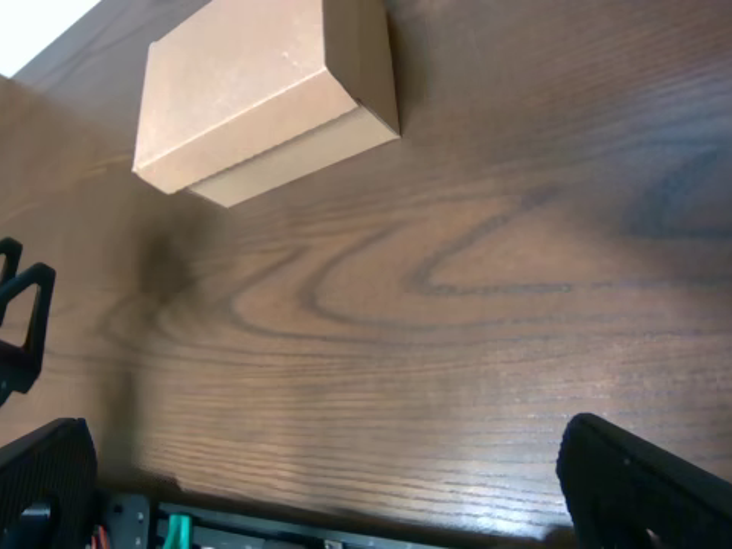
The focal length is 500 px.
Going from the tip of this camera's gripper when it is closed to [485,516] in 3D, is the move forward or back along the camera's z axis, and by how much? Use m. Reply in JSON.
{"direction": "forward", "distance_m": 0.200}

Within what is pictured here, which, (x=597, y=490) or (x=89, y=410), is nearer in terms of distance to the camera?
(x=597, y=490)

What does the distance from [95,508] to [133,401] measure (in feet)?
0.335

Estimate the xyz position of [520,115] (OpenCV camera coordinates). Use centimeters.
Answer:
(10.3, -10.7, 34.2)

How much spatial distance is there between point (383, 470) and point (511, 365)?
0.111 metres

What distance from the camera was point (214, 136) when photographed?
1.160ft

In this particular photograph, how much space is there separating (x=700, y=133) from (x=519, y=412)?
183 mm

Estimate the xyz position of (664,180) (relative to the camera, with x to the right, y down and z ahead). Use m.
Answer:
(0.164, -0.052, 0.288)

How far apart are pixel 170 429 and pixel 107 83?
1.720 feet

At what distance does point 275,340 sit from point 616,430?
34.5cm

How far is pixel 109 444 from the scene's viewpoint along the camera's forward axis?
19.52 inches

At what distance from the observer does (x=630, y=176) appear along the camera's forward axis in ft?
0.976

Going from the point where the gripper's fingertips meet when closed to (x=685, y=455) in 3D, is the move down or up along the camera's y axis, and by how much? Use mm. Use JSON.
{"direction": "down", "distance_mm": 54}

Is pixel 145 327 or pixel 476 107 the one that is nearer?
pixel 476 107

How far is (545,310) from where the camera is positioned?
305mm

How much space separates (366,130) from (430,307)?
0.141 metres

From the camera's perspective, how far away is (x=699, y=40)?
0.969ft

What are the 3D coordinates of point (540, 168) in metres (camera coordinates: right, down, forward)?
(0.110, -0.068, 0.325)

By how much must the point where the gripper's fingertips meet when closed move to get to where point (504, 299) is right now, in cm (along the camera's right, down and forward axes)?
(9.4, -1.9, 22.5)

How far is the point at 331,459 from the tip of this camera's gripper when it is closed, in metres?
0.280

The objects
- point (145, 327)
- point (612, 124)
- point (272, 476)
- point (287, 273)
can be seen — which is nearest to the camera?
point (612, 124)

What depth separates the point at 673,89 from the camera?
29.6cm

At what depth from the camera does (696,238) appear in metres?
0.274

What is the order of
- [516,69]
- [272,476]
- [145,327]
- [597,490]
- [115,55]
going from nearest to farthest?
[597,490]
[516,69]
[272,476]
[145,327]
[115,55]

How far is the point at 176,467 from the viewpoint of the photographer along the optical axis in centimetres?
43.6

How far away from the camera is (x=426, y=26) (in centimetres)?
40.1

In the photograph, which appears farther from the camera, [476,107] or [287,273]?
[287,273]
